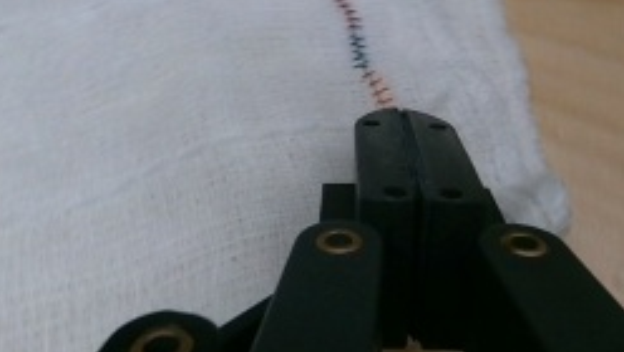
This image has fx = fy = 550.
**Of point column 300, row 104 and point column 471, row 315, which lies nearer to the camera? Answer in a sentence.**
Between point column 300, row 104 and point column 471, row 315, the one that comes first in depth is point column 471, row 315.

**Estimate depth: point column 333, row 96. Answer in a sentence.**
From the lens, point column 333, row 96 is about 4.3 inches away.

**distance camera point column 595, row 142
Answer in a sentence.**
Point column 595, row 142 is at a depth of 4.6 inches.

